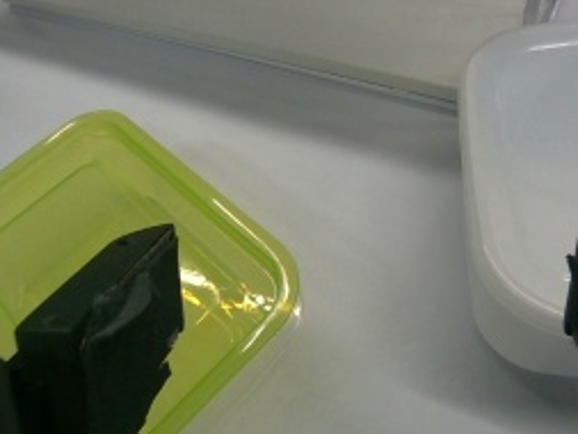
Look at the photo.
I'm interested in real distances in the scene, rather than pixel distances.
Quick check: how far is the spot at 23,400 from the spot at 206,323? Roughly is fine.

15cm

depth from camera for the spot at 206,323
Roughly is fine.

22cm

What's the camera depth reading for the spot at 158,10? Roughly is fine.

34cm

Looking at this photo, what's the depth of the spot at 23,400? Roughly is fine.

7cm

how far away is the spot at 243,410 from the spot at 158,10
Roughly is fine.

27cm

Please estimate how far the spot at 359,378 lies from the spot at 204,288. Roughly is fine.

8cm

